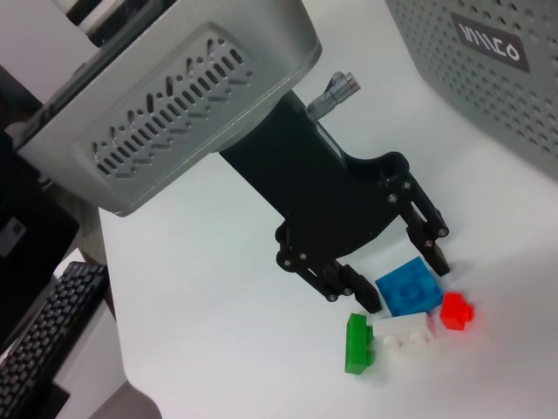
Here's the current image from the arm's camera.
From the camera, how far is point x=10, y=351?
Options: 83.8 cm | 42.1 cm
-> 83.8 cm
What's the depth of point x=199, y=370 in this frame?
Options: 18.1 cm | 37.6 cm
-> 37.6 cm
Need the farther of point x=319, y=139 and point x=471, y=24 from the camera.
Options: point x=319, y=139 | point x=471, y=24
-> point x=471, y=24
